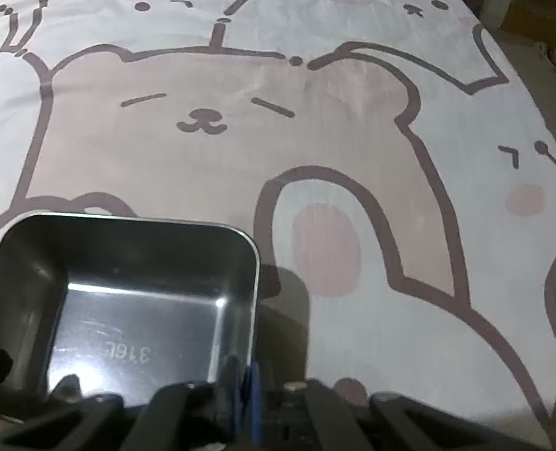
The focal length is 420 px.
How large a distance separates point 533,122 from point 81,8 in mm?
487

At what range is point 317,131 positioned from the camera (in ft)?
0.971

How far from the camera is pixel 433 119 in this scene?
317 millimetres

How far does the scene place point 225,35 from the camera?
359 millimetres

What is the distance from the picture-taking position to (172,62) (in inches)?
13.10

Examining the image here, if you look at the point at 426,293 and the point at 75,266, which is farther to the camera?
the point at 426,293

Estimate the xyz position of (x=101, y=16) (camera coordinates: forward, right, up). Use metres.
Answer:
(0.378, -0.182, 0.231)

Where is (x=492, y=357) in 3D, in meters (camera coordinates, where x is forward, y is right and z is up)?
(0.216, 0.130, -0.075)

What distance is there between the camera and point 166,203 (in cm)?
25.4

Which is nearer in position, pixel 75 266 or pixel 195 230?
pixel 195 230

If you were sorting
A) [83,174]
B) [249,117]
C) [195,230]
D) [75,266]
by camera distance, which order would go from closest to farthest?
[195,230]
[75,266]
[83,174]
[249,117]

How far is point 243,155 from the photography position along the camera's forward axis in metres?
0.279

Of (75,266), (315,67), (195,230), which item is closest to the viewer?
(195,230)

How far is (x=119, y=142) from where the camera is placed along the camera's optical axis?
28.0 cm

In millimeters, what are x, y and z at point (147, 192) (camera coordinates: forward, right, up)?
(258, -83, 23)

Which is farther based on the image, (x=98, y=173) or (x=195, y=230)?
(x=98, y=173)

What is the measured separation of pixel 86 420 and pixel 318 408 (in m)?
0.049

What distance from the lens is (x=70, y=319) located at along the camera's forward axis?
0.191 meters

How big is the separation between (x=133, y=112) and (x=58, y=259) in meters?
0.150

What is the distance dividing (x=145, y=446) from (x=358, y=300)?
0.180 m

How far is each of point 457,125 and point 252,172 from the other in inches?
7.05

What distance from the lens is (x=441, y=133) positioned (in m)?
0.309

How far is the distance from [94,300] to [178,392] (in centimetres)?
12.9
